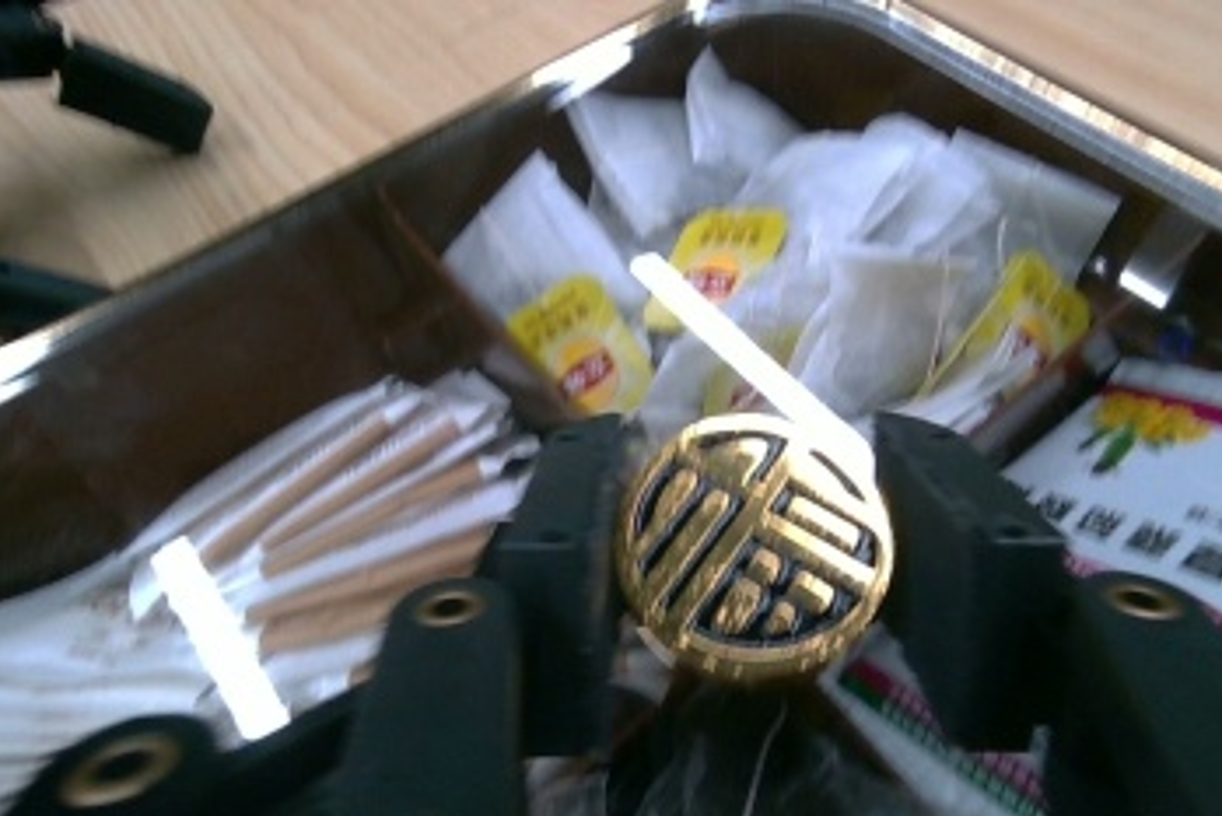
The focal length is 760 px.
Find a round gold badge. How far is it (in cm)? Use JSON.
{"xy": [751, 534], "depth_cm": 8.8}
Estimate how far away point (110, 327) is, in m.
0.15
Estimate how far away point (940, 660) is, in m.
0.08
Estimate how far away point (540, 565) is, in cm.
7.2
